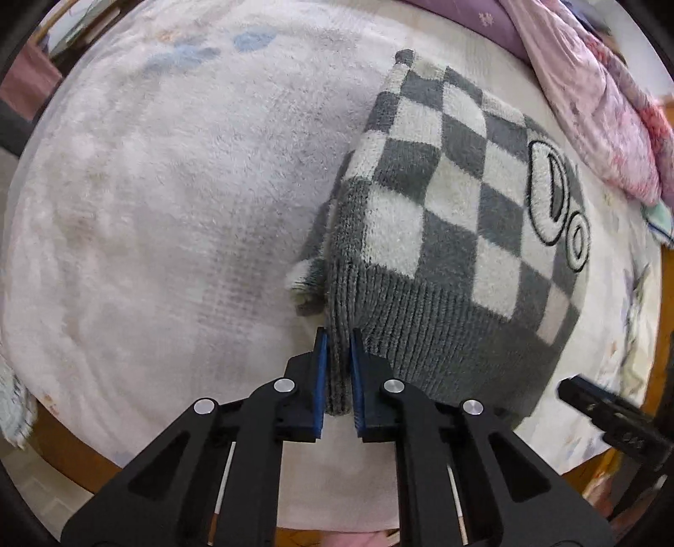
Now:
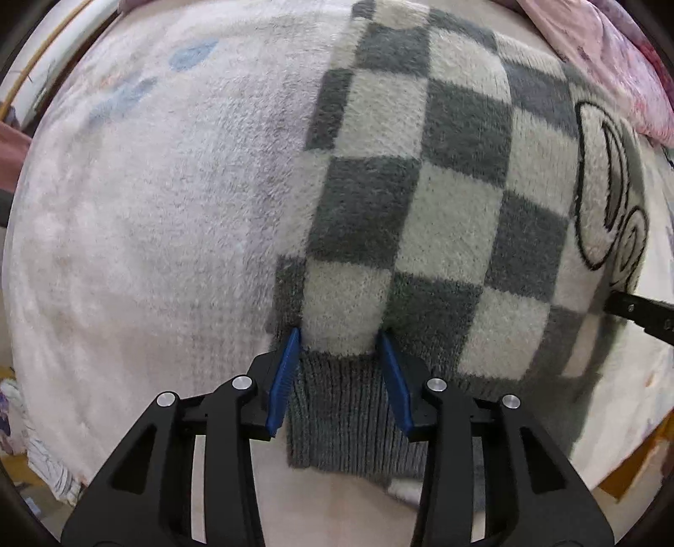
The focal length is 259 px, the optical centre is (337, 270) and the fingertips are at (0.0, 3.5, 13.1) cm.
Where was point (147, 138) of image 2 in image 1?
[206, 96]
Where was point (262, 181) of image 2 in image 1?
[298, 151]
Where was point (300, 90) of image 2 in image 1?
[335, 95]
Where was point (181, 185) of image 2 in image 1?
[234, 139]
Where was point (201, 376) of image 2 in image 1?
[214, 284]
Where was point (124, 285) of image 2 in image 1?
[162, 204]
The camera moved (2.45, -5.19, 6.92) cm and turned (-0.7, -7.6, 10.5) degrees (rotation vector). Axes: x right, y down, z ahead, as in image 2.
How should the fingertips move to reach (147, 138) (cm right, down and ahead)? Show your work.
Same point in image 1: (206, 96)
Lens distortion: too large to triangulate
Depth ≈ 17.1 cm
Right of the camera ≈ -18.0 cm
Down from the camera ≈ -12.5 cm
Offset = (right, down, depth) − fingertips = (-18.0, -12.5, 17.1) − (0.0, 3.5, 13.1) = (-18.0, -16.0, 4.0) cm
Would closing now pinch that exact spot? no
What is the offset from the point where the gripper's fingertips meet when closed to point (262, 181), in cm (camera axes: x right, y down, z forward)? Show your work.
Same point in image 1: (298, 151)
Lens distortion: small
Corrected for the turn = (298, 151) rotated by (0.7, 7.6, -10.5) degrees = (311, 155)
Shift in x = 311 − 262 = 49 px
Pixels from centre = 311 − 337 = -26 px
Depth = (focal length × move right − pixels from centre × move ahead) ÷ shift = (259 × 2.45 − (-26) × 6.92) ÷ 49 = (634.55 − (-179.92)) ÷ 49 = 814.47 ÷ 49 = 16.6 cm
Right of the camera ≈ -5.2 cm
Down from the camera ≈ -6.1 cm
Offset = (right, down, depth) − fingertips = (-5.2, -6.1, 16.6) − (0.0, 3.5, 13.1) = (-5.2, -9.6, 3.5) cm
Would closing now pinch that exact spot? no
